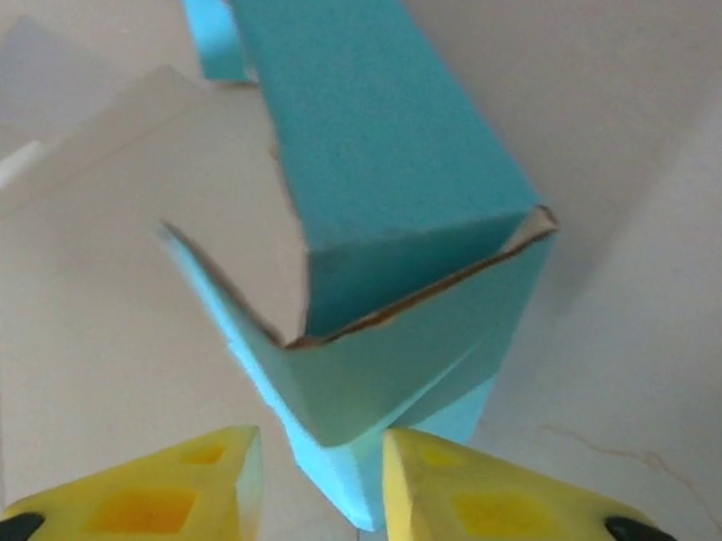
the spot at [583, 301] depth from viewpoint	17 cm
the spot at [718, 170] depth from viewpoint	16 cm
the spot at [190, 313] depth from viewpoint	25 cm
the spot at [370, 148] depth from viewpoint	7 cm
